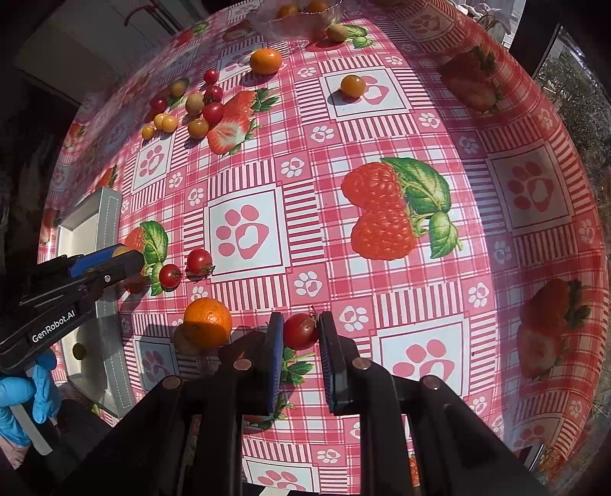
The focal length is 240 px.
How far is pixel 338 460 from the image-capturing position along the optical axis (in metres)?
0.146

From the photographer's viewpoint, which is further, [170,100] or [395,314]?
[170,100]

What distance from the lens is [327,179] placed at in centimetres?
17.6

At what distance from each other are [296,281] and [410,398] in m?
0.122

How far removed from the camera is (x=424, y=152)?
158 mm

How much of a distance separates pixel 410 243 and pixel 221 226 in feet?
0.501

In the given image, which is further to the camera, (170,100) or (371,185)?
(170,100)

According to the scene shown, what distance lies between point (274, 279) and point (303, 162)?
3.84 inches

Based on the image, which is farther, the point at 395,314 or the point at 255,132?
the point at 255,132

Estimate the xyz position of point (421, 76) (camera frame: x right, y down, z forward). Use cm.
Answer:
(12.6, -19.0, 16.1)

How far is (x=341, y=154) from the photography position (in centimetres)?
17.5

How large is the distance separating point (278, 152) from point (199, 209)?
9.0 centimetres

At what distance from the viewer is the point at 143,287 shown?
0.213 meters

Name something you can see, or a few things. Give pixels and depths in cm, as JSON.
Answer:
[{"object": "red cherry tomato", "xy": [300, 330], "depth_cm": 11.1}, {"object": "orange", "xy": [208, 322], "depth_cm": 15.6}]

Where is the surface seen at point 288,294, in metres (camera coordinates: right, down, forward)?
(-0.008, 0.025, 0.174)

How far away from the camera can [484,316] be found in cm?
13.4

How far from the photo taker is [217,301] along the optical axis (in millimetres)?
169

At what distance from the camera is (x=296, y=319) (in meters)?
0.116
